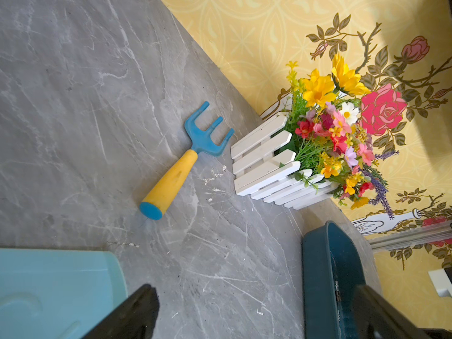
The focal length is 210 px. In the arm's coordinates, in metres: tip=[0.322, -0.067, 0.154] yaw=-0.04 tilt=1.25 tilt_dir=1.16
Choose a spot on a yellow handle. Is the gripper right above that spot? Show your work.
Yellow handle: at (155, 204)
Where the gripper would land: (126, 315)
Error right in the picture ≈ -0.011 m, after correcting for the viewing angle (in raw pixels, the point is right of the landing spot)
Error up in the picture ≈ 0.088 m
Picture right, in the arm's axes = (cos(yaw), sin(yaw)) = (cos(-0.04), sin(-0.04)) = (0.999, -0.040)
Picture up, in the arm's axes = (-sin(yaw), cos(yaw)) = (0.040, 0.999)
Move = error right * picture right + error up * picture up = -0.011 * (0.999, -0.040) + 0.088 * (0.040, 0.999) = (-0.007, 0.088) m
Goal = tip + move = (0.322, -0.067) + (-0.007, 0.088) = (0.315, 0.021) m
Length of the move = sqrt((-0.007)^2 + 0.088^2) = 0.088 m
Lined up (within 0.02 m)? 0.088 >= 0.02, so no
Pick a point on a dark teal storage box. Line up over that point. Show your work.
Dark teal storage box: at (325, 328)
Where the gripper would land: (126, 315)
Error right in the picture ≈ 0.276 m
Error up in the picture ≈ -0.006 m
Picture right, in the arm's axes = (cos(yaw), sin(yaw)) = (cos(-0.04), sin(-0.04)) = (0.999, -0.040)
Picture up, in the arm's axes = (-sin(yaw), cos(yaw)) = (0.040, 0.999)
Move = error right * picture right + error up * picture up = 0.276 * (0.999, -0.040) + (-0.006) * (0.040, 0.999) = (0.275, -0.017) m
Goal = tip + move = (0.322, -0.067) + (0.275, -0.017) = (0.597, -0.084) m
Length of the move = sqrt(0.275^2 + (-0.017)^2) = 0.276 m
Lined up before the move (within 0.02 m)? 0.276 >= 0.02, so no
